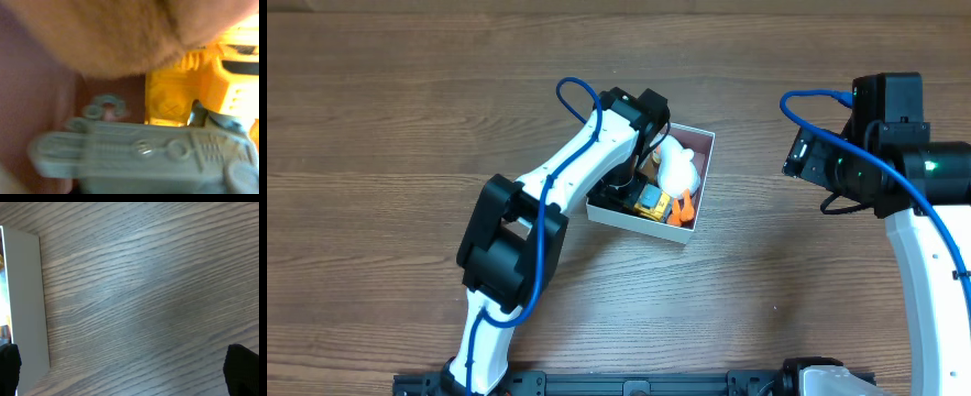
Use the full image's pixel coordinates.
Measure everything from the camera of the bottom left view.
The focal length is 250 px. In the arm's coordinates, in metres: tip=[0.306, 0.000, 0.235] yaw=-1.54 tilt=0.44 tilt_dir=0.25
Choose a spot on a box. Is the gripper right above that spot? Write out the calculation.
Box: at (24, 299)
Going straight down, the gripper lands at: (136, 293)
Error right in the image ~ -0.133 m
Error up in the image ~ -0.004 m
Image right, in the arm's axes = (cos(yaw), sin(yaw)) = (cos(-1.54), sin(-1.54)) = (0.031, -1.000)
Image up, in the arm's axes = (-sin(yaw), cos(yaw)) = (1.000, 0.031)
Move = error right * image right + error up * image up = -0.133 * (0.031, -1.000) + (-0.004) * (1.000, 0.031) = (-0.008, 0.133) m
Target = tip + move = (0.306, 0.000) + (-0.008, 0.133) = (0.298, 0.133) m
Distance to move = sqrt((-0.008)**2 + 0.133**2) = 0.133 m
Lined up (within 0.02 m)? 0.133 >= 0.02, so no
